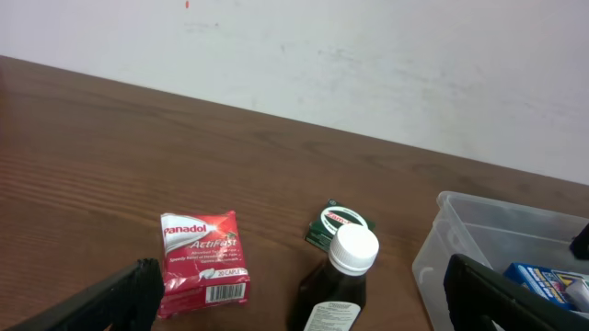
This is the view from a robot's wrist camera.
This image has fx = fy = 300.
(1) teleop here, will the white cap fit between the pads at 0.014 metres open?
(A) Yes
(B) No
Solution: B
(2) Depth estimate for the container at x=502, y=233, please.
(A) 0.87 metres
(B) 0.52 metres
(C) 0.31 metres
Solution: C
(3) what's the real distance the white cap at x=354, y=243 to the container at x=502, y=233
(A) 0.44 metres
(B) 0.22 metres
Solution: B
(4) At what distance from the camera does the small green box appear?
(A) 0.09 metres
(B) 0.17 metres
(C) 0.35 metres
Solution: C
